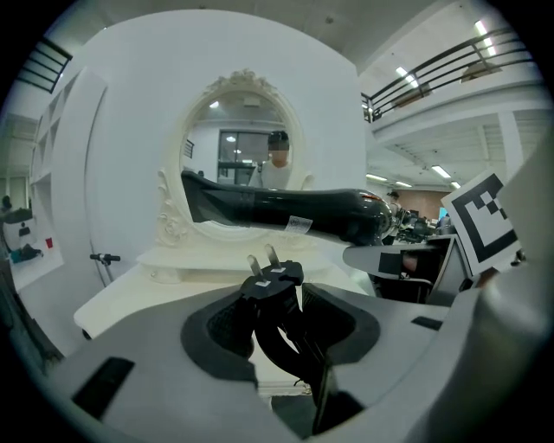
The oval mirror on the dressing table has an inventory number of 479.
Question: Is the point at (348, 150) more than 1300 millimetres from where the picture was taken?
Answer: No.

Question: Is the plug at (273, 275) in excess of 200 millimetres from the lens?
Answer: No.

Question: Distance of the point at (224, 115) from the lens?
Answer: 430 millimetres.

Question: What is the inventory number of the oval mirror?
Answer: 479

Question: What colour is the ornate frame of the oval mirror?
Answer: Cream or off-white

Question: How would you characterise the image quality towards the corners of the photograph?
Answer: The corners are darkened by strong vignetting from the wide-angle lens.

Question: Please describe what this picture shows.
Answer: A wide-angle view from a gripper shows a dressing table with an ornate oval mirror in a large indoor space, with a person reflected in the mirror.

